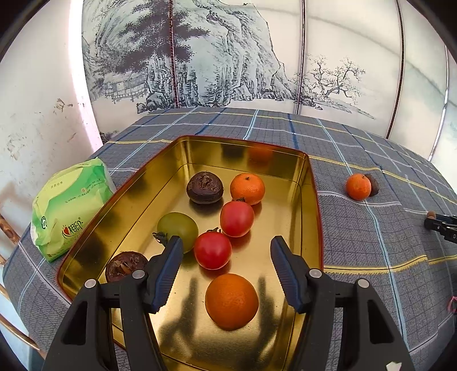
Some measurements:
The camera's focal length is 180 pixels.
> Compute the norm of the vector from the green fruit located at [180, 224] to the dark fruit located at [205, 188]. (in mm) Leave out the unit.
61
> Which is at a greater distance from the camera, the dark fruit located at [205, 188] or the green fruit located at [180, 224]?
dark fruit
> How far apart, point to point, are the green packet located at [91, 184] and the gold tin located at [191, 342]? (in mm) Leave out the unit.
181
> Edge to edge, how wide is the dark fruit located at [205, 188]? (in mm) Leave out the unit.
41
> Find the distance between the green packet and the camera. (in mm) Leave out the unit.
151
